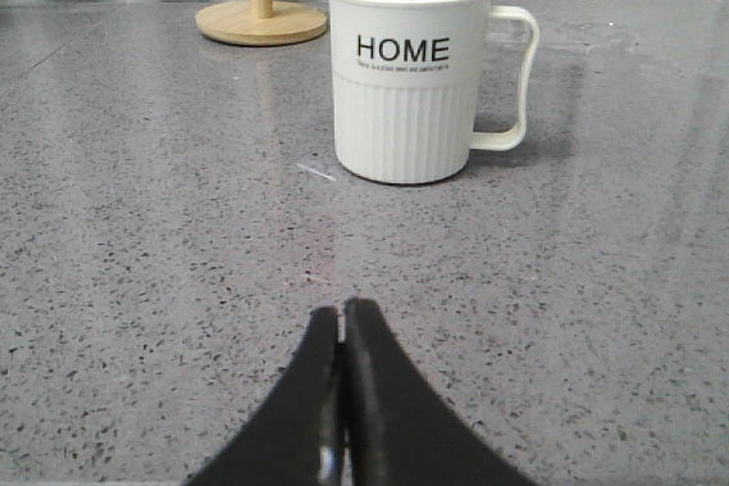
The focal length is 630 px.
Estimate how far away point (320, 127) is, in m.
0.407
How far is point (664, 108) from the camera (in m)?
0.433
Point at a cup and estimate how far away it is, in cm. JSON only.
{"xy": [408, 28], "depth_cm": 29.3}
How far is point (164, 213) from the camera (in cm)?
31.0
